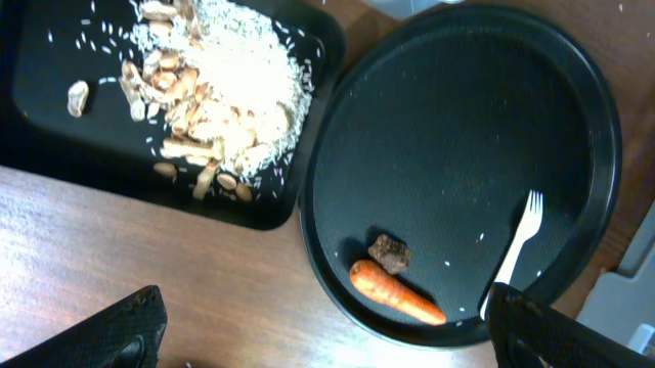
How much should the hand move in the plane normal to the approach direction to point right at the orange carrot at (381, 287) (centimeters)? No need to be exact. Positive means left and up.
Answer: -5, -17
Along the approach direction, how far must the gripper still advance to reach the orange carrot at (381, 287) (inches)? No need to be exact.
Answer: 7
